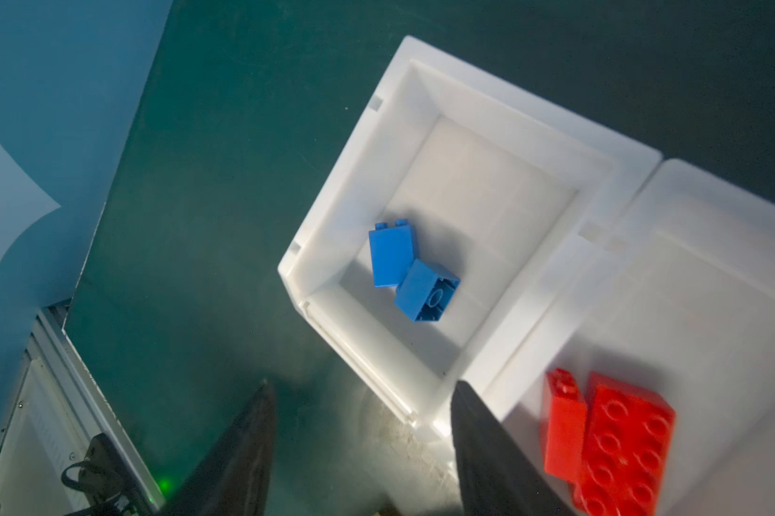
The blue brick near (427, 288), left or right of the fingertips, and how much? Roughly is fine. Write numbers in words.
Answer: Right by forty-seven millimetres.
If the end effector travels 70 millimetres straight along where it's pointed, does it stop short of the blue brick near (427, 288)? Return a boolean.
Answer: True
